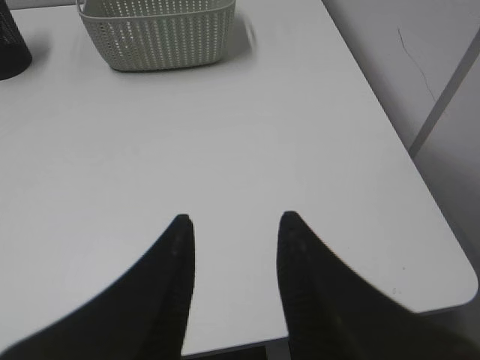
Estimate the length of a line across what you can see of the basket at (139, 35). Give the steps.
True size ≈ 18.3 cm
Edges: (89, 35), (228, 35)
Apparent size = 228 − 89 = 139 px
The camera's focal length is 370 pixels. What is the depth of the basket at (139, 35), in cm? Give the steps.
Depth = focal length × true size / apparent size = 370 × 18.3 / 139 = 48.7 cm
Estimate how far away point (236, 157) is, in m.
0.433
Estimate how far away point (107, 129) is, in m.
0.461
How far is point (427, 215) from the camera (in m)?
0.386
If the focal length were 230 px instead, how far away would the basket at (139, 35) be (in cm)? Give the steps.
Depth = focal length × true size / apparent size = 230 × 18.3 / 139 = 30.3 cm
